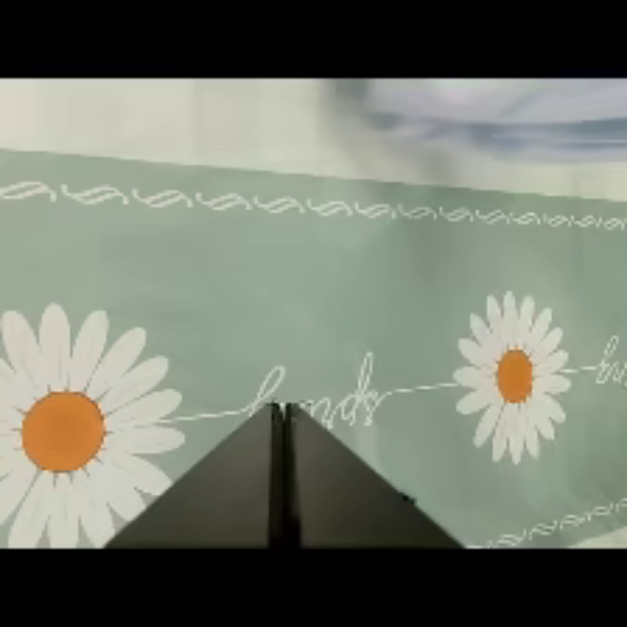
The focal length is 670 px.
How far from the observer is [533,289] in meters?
0.50

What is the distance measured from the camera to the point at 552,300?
508 millimetres

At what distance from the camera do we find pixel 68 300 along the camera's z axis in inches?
12.54

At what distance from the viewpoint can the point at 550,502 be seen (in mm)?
497

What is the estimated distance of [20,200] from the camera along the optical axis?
0.31 meters

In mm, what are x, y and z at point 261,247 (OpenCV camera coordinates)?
(-17, -43, 376)

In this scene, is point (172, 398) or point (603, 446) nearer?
point (172, 398)

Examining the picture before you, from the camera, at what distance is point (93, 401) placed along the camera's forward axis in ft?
1.06

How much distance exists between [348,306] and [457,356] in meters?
0.10

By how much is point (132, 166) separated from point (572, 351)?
36.1 centimetres

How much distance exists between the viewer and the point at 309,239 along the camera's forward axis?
393 mm

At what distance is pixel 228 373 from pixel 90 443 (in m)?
0.08

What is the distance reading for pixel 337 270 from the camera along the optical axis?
1.321ft

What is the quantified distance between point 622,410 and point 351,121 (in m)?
0.33

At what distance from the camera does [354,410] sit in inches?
15.93

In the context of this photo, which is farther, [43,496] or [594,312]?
[594,312]

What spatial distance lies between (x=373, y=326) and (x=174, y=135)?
163 millimetres

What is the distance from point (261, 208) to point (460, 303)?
162 millimetres

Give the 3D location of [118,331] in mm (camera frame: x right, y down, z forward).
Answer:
(-85, 4, 331)

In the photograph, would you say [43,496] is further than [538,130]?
No

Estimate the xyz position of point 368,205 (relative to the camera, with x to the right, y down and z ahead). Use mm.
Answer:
(47, -74, 417)
